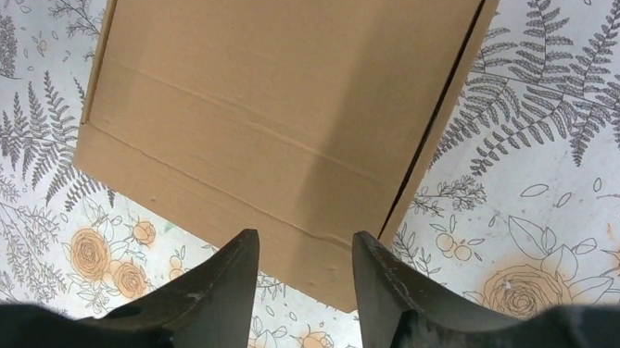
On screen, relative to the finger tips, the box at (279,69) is higher.
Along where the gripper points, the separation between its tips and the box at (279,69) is 0.092 metres.
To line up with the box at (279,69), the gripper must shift left.
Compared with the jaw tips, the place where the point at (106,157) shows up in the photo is higher.
